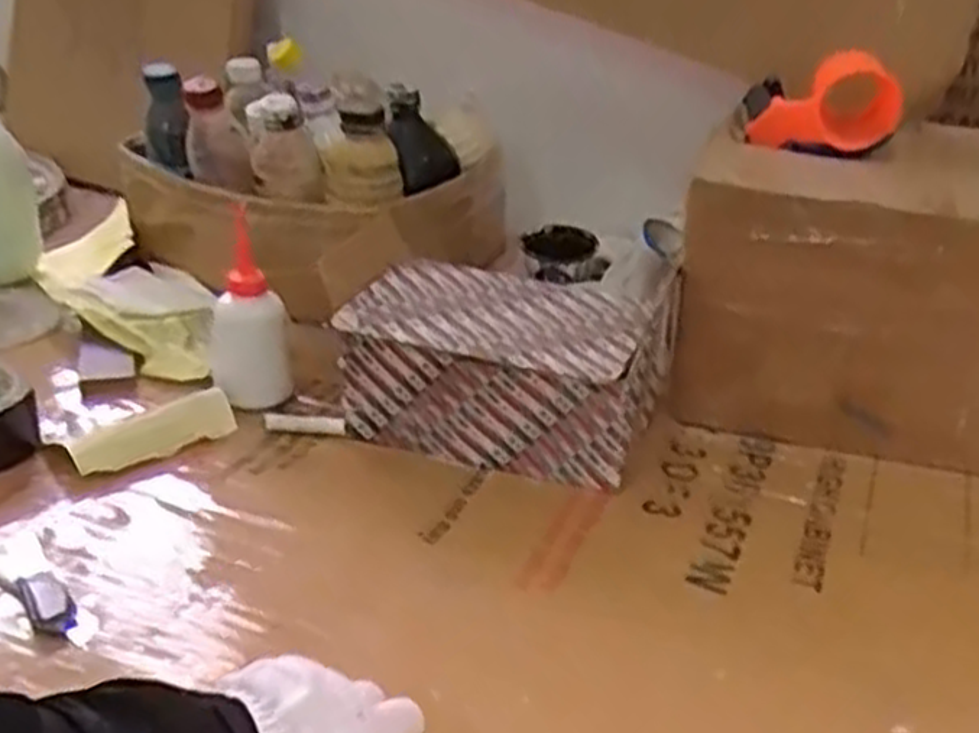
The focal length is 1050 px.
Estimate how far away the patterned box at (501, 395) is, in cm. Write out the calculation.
Opposite edges: (337, 364), (670, 379)
True size ≈ 27.1 cm
Size in the image = √((670 - 337)² + (379 - 364)²) = 333 px
Depth = focal length · true size / size in the image = 1050 · 27.1 / 333 = 85.5 cm
